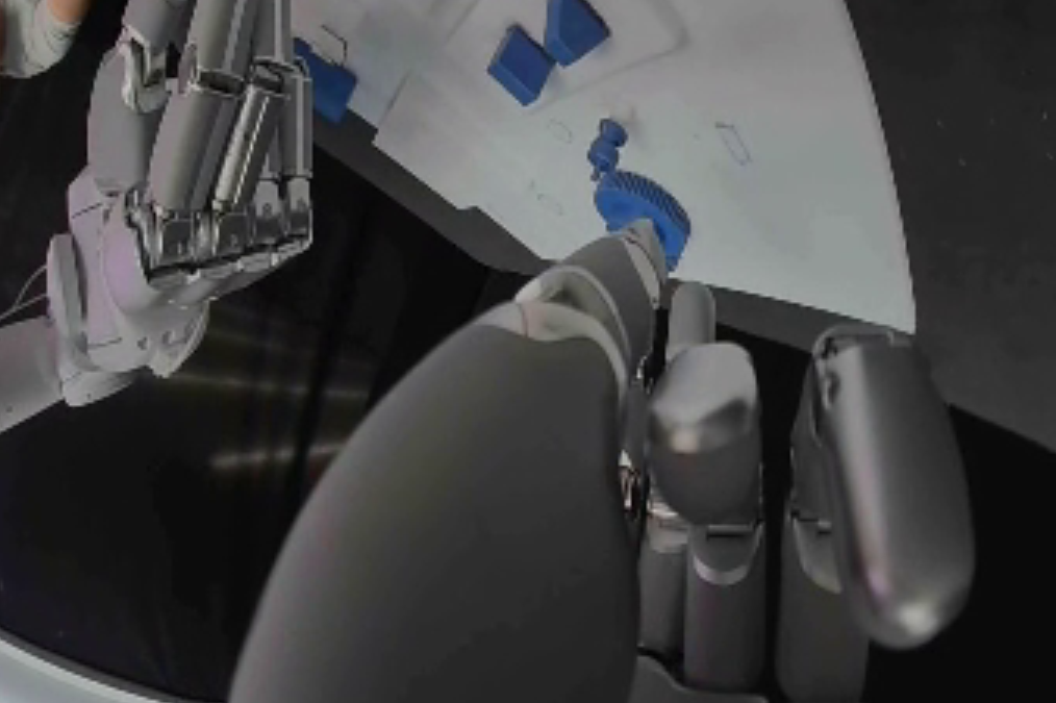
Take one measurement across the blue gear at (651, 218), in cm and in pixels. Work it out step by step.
Real size: about 5.6 cm
Edge pixels: (596, 185), (685, 238)
Apparent size = sqrt((685 - 596)^2 + (238 - 185)^2) = 104 px
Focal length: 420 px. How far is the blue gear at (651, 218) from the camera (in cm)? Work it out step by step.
Distance from the camera = focal length * real size / apparent size = 420 * 5.6 / 104 = 22.6 cm
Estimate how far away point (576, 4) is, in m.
0.117
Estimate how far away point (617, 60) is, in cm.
13.7
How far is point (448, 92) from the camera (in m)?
0.235
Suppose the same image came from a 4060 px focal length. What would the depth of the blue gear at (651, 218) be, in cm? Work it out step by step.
Distance from the camera = focal length * real size / apparent size = 4060 * 5.6 / 104 = 218.6 cm
